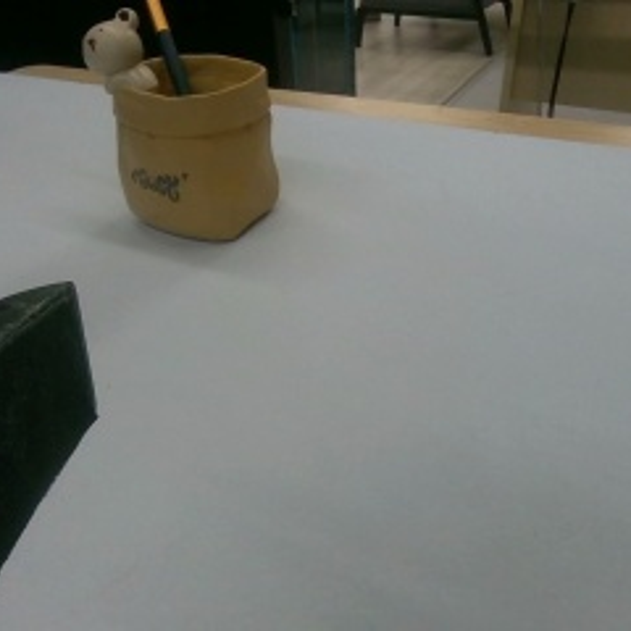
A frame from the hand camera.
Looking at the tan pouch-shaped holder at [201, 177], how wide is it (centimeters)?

7.9 centimeters

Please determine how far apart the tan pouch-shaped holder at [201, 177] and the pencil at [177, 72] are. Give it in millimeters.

67 millimeters

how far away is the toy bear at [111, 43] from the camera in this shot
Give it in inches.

10.2 inches

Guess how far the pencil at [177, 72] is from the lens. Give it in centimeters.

30.1 centimeters

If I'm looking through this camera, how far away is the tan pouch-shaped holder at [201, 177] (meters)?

0.279 meters

